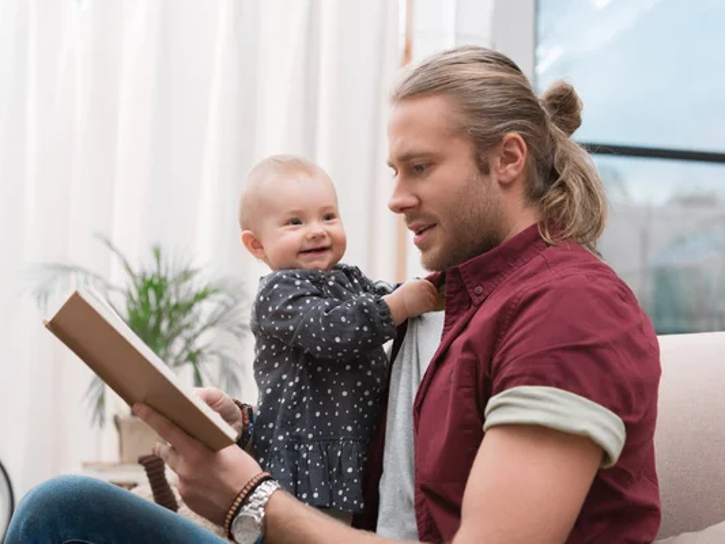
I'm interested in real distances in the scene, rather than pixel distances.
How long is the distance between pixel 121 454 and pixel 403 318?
1.38 metres

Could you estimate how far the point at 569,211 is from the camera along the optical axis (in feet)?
4.31

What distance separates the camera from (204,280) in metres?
3.23

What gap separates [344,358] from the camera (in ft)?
4.74

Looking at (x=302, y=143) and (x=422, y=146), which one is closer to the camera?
(x=422, y=146)

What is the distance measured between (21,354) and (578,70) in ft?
8.53

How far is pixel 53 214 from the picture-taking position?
315 cm

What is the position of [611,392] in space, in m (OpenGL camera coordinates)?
(0.27, -0.13, -1.00)

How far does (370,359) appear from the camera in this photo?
1529 millimetres

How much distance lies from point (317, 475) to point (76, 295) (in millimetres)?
578

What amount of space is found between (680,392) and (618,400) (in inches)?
18.0

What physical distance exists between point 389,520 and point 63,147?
7.44 ft

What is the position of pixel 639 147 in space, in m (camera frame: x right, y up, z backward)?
(1.25, 0.56, -4.16)

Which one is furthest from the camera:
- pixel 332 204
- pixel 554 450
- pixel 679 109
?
pixel 679 109

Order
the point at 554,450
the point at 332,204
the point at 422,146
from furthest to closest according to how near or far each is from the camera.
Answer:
the point at 332,204 → the point at 422,146 → the point at 554,450

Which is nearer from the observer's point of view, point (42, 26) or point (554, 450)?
point (554, 450)

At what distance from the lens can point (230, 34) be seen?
3.31m

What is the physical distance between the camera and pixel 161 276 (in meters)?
2.87

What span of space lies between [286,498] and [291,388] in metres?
0.36

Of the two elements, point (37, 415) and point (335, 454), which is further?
point (37, 415)

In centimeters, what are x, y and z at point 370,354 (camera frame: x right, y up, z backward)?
(1, -14, -153)

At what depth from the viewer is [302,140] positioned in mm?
3385

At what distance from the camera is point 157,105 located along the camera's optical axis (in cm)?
324
